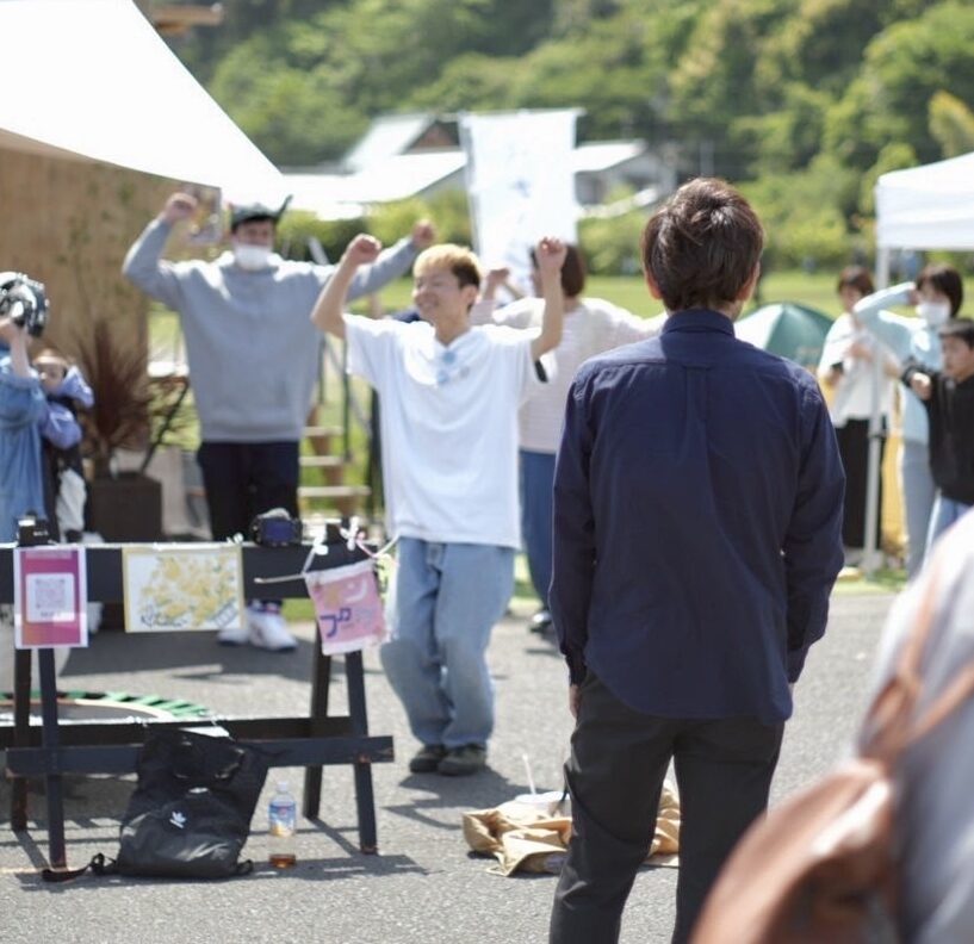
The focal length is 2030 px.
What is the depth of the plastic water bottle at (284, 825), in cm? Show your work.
Opposite edges: (282, 782), (282, 868)
True span ≈ 27.7 cm
Apparent span = 868 − 782 = 86 px
Distance = focal length × true span / apparent span = 2030 × 27.7 / 86 = 653.8 cm
